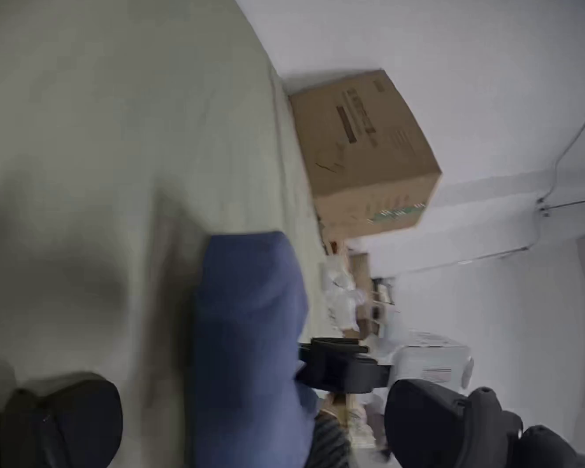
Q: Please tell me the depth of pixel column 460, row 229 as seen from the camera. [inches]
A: 89.2 inches.
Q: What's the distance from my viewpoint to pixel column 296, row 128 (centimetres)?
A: 98.5 centimetres.
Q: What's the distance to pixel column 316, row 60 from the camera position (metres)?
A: 0.962 metres.
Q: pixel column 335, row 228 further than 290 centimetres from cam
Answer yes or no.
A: No.
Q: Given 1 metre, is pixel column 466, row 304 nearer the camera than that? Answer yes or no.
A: No.
